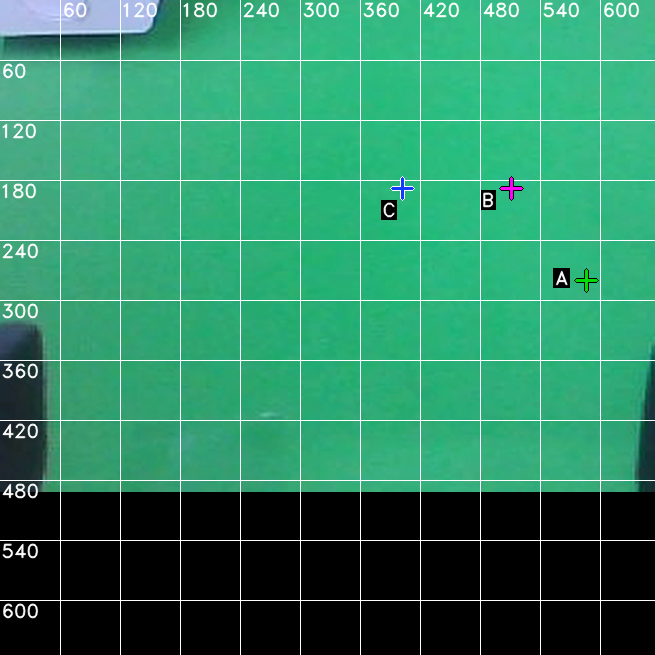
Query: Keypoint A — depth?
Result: Roughly 423 millimeters from the viewpoint.
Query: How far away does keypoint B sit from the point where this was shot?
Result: Approximately 456 millimeters.
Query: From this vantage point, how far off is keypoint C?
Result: It's about 459 millimeters away.
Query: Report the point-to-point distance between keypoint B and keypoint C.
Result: 48 millimeters or so.
